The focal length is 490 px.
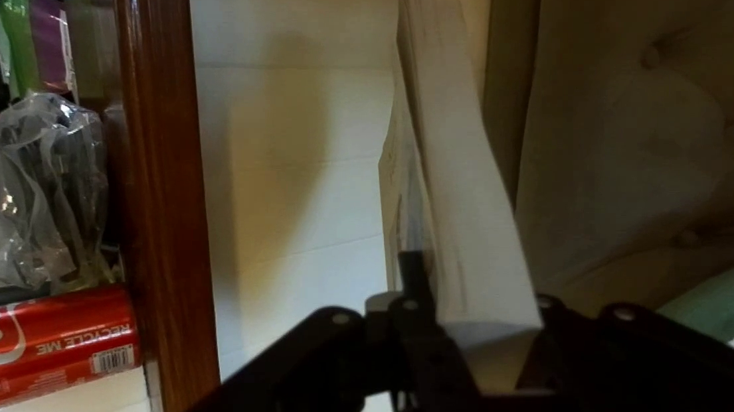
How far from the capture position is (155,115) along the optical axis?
29.4 cm

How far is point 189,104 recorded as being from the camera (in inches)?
11.90

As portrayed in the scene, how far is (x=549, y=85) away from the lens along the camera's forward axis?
0.49 metres

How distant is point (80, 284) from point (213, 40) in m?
0.21

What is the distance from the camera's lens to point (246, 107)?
0.40 m

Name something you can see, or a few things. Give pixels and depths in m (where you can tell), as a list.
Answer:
- red metal Coca-Cola can (42, 347): 0.312 m
- clear plastic bag (49, 192)

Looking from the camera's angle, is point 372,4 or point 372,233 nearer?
point 372,4

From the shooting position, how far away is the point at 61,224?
34.1cm

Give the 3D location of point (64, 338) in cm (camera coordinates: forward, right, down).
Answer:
(32.1, -20.2, 8.9)

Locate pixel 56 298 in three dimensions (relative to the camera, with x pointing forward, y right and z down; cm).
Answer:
(34.0, -21.9, 6.6)

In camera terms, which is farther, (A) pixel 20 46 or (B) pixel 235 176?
(A) pixel 20 46

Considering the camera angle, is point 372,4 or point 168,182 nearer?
point 168,182

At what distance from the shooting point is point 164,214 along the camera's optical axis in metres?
0.31

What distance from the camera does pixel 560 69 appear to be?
18.99 inches

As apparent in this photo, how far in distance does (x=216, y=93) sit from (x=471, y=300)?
30.9 cm

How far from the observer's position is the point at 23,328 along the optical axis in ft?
1.01

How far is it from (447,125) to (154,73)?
0.21 meters

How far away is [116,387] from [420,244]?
0.36 m
